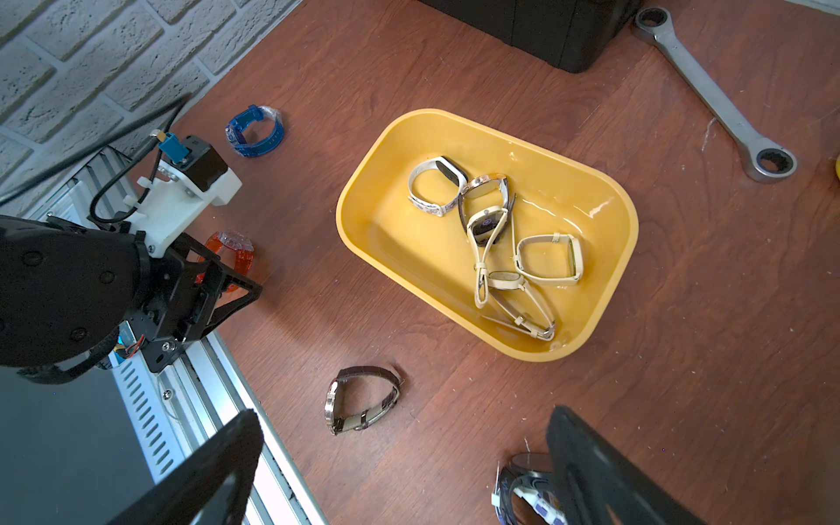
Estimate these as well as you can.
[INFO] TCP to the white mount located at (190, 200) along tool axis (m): 0.17
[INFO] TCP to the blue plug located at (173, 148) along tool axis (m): 0.17
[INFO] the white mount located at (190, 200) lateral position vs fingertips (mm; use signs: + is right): -176
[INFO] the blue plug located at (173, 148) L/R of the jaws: left
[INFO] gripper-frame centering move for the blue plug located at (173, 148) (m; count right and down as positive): -0.18, -0.06
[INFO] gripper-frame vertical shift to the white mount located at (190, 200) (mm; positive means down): -22
